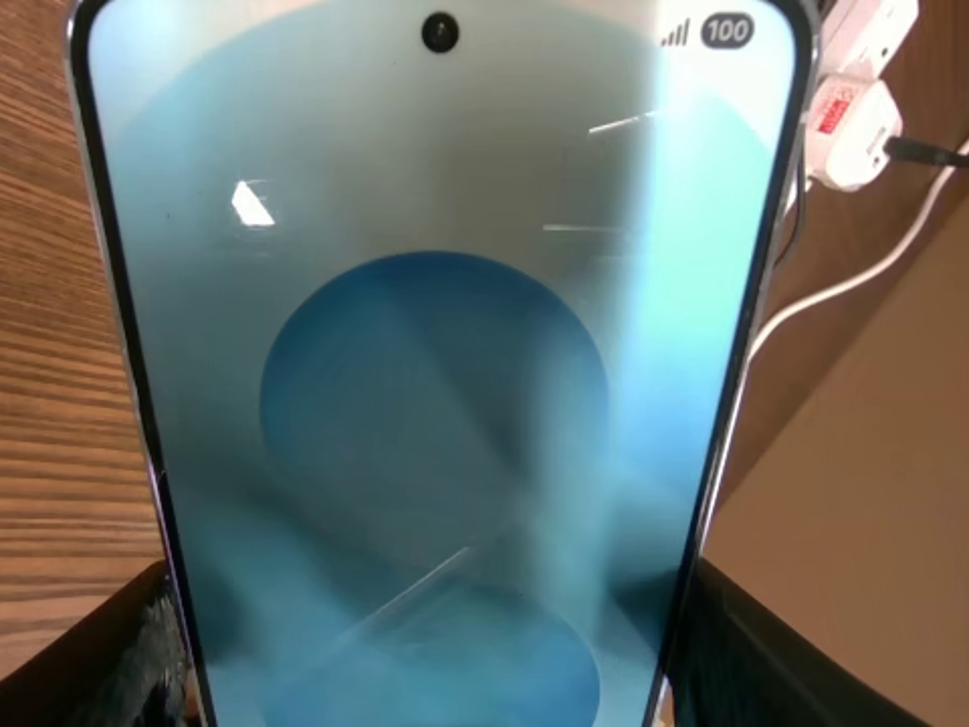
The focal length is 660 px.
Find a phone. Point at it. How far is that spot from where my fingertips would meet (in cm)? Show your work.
Where the fingertips would meet: pixel (422, 596), depth ≈ 9.5 cm
Phone: pixel (439, 192), depth ≈ 6.5 cm
Ahead = object depth − fingertip depth = 6.5 − 9.5 = -3.0 cm
Right of the fingertips ≈ 0.2 cm
Down from the fingertips ≈ -5.1 cm
Straight-line distance = √(ahead² + right² + down²) = √((-3.0)² + 0.2² + (-5.1)²) = 5.9 cm
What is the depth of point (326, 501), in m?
0.078
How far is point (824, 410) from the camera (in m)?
0.701
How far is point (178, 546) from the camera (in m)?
0.080
